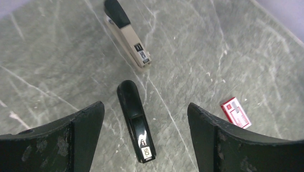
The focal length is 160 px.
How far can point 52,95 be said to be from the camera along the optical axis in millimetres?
288

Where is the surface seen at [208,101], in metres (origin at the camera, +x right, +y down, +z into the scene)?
(0.126, 0.033, 0.343)

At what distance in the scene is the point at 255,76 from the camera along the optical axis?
14.99 inches

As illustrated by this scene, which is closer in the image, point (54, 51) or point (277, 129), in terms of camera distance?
point (54, 51)

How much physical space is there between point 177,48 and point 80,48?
0.692ft

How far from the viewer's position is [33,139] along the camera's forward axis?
61mm

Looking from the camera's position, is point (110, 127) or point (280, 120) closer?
point (110, 127)

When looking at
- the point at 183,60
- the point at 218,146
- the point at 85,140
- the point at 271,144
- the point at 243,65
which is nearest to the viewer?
the point at 271,144

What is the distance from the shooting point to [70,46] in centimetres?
31.4

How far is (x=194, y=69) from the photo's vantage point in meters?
0.35

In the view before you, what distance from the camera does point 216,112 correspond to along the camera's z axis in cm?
34.1

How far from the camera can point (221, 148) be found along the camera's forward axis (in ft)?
0.26

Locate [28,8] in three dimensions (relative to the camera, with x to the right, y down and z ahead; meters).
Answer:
(-0.254, -0.161, 0.314)

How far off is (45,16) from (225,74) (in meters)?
0.42

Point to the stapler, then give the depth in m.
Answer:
(136, 126), 0.258 m

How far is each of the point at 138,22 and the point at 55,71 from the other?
0.669ft

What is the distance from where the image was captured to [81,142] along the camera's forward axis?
10.1 centimetres

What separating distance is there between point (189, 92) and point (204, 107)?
0.05 meters
